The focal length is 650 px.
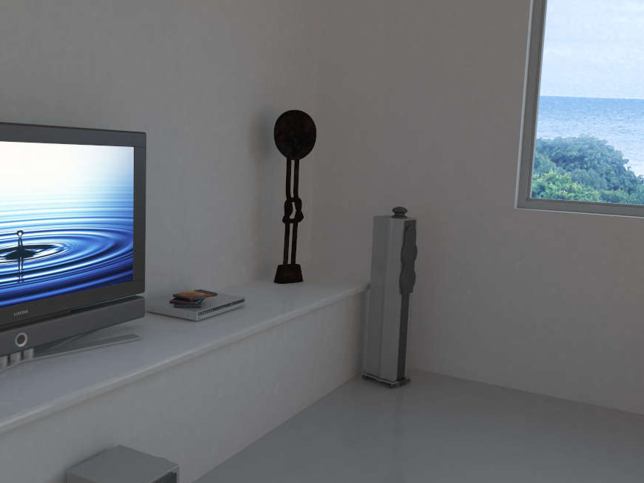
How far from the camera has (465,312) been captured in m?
4.50

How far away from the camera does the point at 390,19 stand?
4.54 m

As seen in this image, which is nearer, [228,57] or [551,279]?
[228,57]

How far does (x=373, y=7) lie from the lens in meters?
4.59

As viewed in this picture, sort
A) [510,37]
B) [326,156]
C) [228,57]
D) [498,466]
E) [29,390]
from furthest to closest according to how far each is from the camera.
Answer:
1. [326,156]
2. [510,37]
3. [228,57]
4. [498,466]
5. [29,390]

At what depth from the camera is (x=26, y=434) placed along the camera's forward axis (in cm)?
212

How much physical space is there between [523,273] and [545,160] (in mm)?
753

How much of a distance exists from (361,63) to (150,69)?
1.84 m

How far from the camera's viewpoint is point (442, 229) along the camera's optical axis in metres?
4.52

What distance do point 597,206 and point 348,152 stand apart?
68.0 inches

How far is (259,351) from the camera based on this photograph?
336cm

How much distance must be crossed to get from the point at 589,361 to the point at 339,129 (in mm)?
2312

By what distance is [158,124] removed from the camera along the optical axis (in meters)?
3.39

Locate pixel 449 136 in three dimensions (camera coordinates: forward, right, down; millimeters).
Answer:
(4431, 864, -713)

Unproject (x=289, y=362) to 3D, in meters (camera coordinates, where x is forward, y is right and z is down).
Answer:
(3.66, -0.18, 0.68)

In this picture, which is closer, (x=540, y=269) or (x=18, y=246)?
(x=18, y=246)

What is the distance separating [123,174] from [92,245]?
0.35 meters

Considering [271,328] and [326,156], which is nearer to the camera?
[271,328]

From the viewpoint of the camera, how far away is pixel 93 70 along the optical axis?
2973 millimetres

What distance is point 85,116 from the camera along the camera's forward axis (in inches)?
116

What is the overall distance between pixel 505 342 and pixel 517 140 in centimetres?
134

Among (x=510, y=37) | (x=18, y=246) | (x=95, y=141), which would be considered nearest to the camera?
(x=18, y=246)

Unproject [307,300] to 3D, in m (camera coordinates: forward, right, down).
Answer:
(3.82, -0.08, 0.34)
